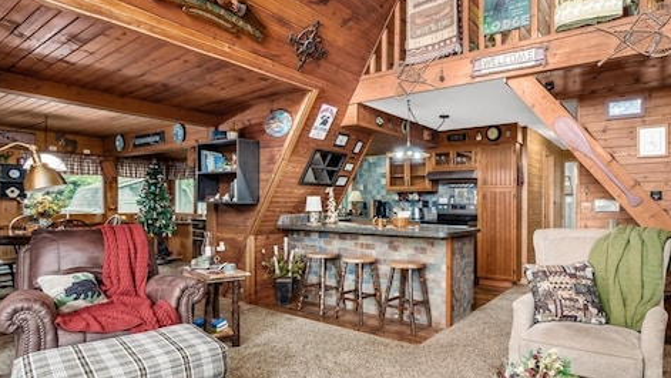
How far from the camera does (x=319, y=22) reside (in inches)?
149

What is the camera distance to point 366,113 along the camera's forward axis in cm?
488

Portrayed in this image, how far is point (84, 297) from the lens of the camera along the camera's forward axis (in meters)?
2.86

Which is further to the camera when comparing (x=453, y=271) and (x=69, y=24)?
(x=453, y=271)

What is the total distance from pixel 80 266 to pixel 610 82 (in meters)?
4.61

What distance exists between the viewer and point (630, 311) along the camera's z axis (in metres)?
2.30

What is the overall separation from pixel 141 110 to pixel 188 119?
1.77ft

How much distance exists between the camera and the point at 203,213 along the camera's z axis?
862 centimetres

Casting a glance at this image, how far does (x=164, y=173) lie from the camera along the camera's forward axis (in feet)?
29.6

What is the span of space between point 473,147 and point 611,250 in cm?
390

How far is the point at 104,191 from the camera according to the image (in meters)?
8.48

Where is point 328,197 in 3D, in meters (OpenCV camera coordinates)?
(-0.08, 0.13, 5.69)

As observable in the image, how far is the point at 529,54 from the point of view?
337cm

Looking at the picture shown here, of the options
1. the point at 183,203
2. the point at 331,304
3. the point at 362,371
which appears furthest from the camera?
the point at 183,203

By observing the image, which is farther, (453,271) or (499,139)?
(499,139)

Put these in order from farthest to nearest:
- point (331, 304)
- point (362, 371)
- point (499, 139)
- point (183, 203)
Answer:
point (183, 203)
point (499, 139)
point (331, 304)
point (362, 371)

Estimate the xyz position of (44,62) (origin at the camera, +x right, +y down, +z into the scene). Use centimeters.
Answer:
(-234, -102, 368)

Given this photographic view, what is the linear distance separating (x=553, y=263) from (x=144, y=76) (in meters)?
3.82

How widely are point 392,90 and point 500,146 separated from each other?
2.51m

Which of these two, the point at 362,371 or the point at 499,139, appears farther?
the point at 499,139

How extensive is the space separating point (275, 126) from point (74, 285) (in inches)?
98.1

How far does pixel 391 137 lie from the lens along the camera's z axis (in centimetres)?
607

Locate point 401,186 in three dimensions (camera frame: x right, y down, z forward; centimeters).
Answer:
(115, -4, 708)
